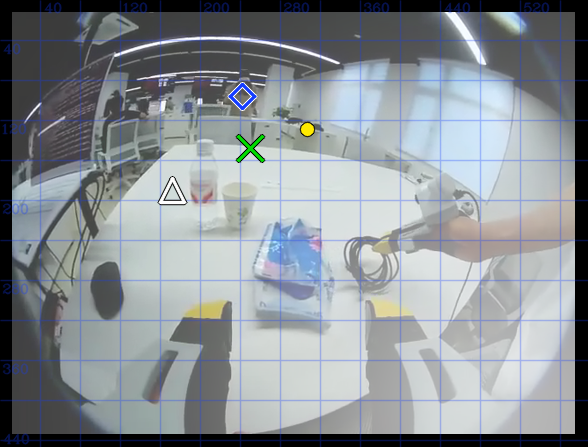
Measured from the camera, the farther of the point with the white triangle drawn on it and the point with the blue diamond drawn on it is the point with the blue diamond drawn on it.
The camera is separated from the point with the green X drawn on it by 38.5 inches.
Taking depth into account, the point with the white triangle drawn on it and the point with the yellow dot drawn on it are 121.8 inches apart.
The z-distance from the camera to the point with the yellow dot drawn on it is 120.5 inches.
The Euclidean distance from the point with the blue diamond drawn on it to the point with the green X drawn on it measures 71.3 inches.
